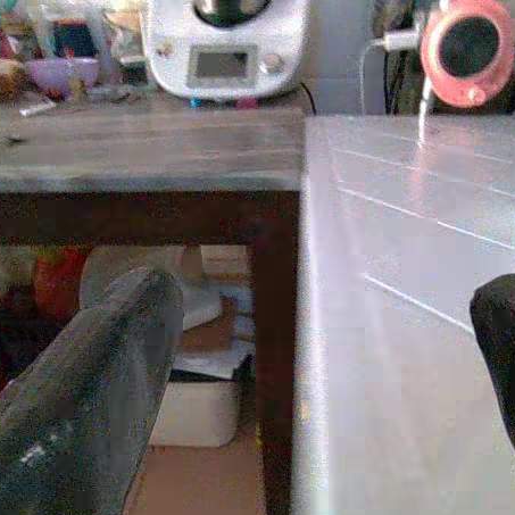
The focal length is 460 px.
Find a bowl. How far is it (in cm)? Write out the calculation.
Position in the image: (50, 74)
Opposite edges: (61, 58), (61, 96)
Apparent size = 96 - 58 = 38 px
Actual size ≈ 7.3 cm
Depth = focal length × actual size / apparent size = 460 × 7.3 / 38 = 88.4 cm
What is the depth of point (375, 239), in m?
0.32
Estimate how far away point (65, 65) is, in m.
0.89
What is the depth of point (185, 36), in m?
0.79
